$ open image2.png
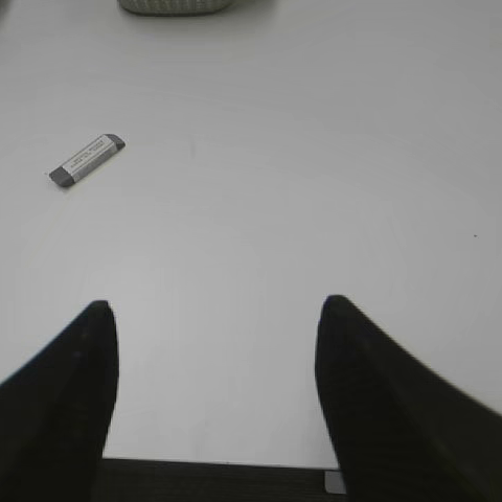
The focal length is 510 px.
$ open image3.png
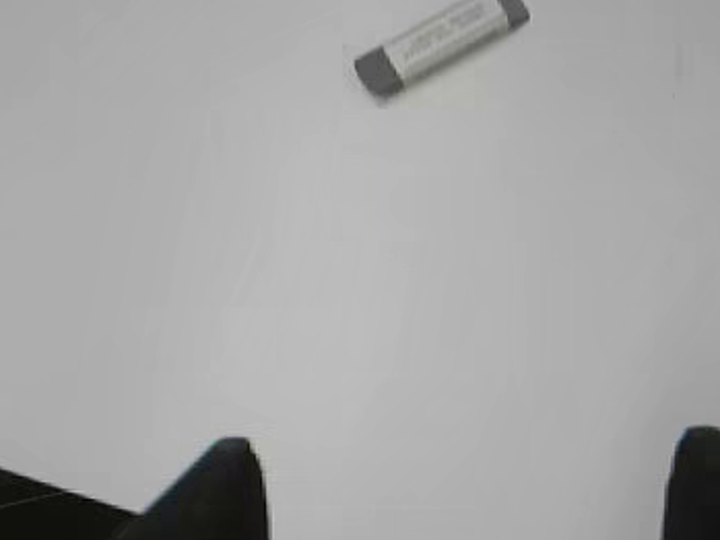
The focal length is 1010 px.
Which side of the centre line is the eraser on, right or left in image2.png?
left
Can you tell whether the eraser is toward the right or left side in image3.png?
right
